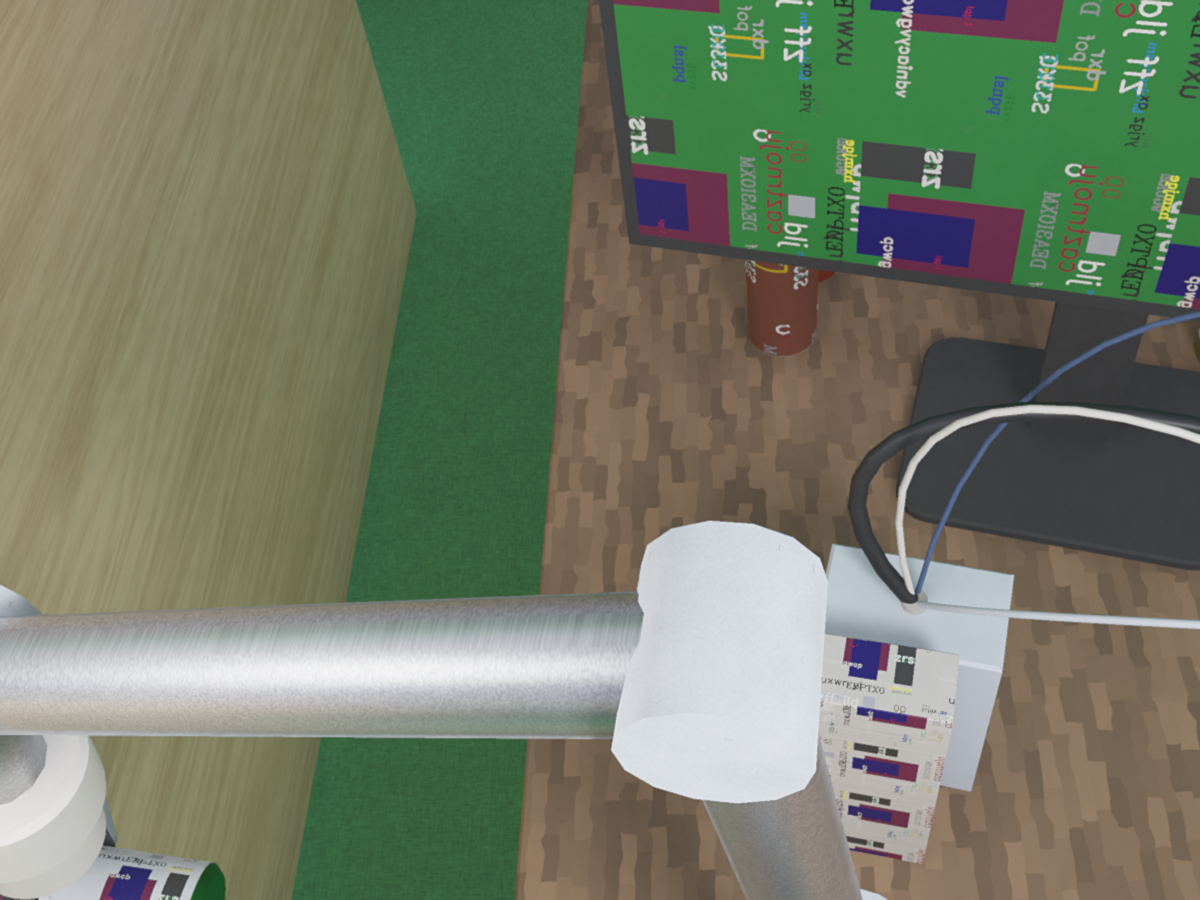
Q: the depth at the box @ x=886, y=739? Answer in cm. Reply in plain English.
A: Relative to the camera, the box @ x=886, y=739 sits at a depth of 67.9 cm.
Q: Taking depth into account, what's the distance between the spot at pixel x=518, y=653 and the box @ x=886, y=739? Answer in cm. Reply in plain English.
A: Measured point to point, the spot at pixel x=518, y=653 and the box @ x=886, y=739 are 36.0 cm apart.
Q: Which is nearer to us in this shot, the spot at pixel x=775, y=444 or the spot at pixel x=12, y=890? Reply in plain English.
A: When the spot at pixel x=775, y=444 and the spot at pixel x=12, y=890 are compared by distance to the camera, the closer is the spot at pixel x=12, y=890.
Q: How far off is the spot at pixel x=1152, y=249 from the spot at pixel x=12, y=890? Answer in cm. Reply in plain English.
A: Going straight from the spot at pixel x=12, y=890 to the spot at pixel x=1152, y=249 covers 68.6 cm.
